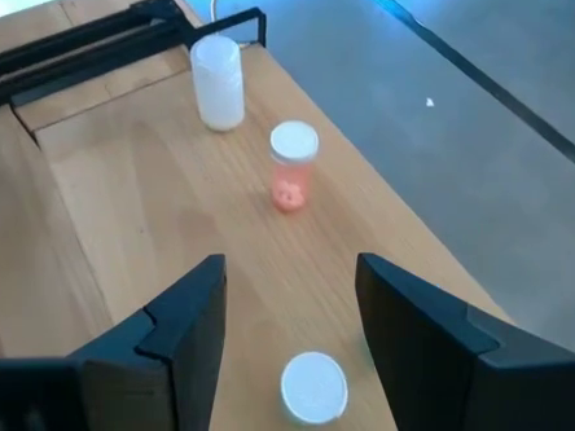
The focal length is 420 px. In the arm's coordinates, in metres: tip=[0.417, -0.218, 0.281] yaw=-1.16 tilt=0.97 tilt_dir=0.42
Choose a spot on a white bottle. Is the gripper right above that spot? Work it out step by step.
White bottle: at (216, 51)
Where the gripper would land: (283, 381)
Gap right in the picture ≈ -0.038 m
Gap up in the picture ≈ 0.183 m
Picture right, in the arm's axes = (cos(yaw), sin(yaw)) = (cos(-1.16), sin(-1.16)) = (0.399, -0.917)
Picture up, in the arm's axes = (-sin(yaw), cos(yaw)) = (0.917, 0.399)
Move = gap right × picture right + gap up × picture up = -0.038 × (0.399, -0.917) + 0.183 × (0.917, 0.399) = (0.153, 0.108) m
New position = tip + move = (0.417, -0.218) + (0.153, 0.108) = (0.570, -0.110) m
Distance to move = √(0.153² + 0.108²) = 0.187 m
Lined up (within 0.02 m)? 0.187 ≥ 0.02, so no
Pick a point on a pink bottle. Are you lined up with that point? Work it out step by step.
Pink bottle: at (294, 139)
Where the gripper would land: (283, 381)
Gap right in the picture ≈ 0.008 m
Gap up in the picture ≈ 0.112 m
Picture right, in the arm's axes = (cos(yaw), sin(yaw)) = (cos(-1.16), sin(-1.16)) = (0.399, -0.917)
Picture up, in the arm's axes = (-sin(yaw), cos(yaw)) = (0.917, 0.399)
Move = gap right × picture right + gap up × picture up = 0.008 × (0.399, -0.917) + 0.112 × (0.917, 0.399) = (0.106, 0.037) m
New position = tip + move = (0.417, -0.218) + (0.106, 0.037) = (0.523, -0.181) m
Distance to move = √(0.106² + 0.037²) = 0.112 m
Lined up (within 0.02 m)? 0.112 ≥ 0.02, so no
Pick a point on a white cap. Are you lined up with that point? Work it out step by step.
White cap: at (315, 385)
Where the gripper would land: (283, 381)
Gap right in the picture ≈ 0.011 m
Gap up in the picture ≈ -0.013 m
Picture right, in the arm's axes = (cos(yaw), sin(yaw)) = (cos(-1.16), sin(-1.16)) = (0.399, -0.917)
Picture up, in the arm's axes = (-sin(yaw), cos(yaw)) = (0.917, 0.399)
Move = gap right × picture right + gap up × picture up = 0.011 × (0.399, -0.917) + (-0.013) × (0.917, 0.399) = (-0.008, -0.015) m
New position = tip + move = (0.417, -0.218) + (-0.008, -0.015) = (0.409, -0.233) m
Distance to move = √((-0.008)² + (-0.015)²) = 0.017 m
Lined up (within 0.02 m)? 0.017 < 0.02, so yes
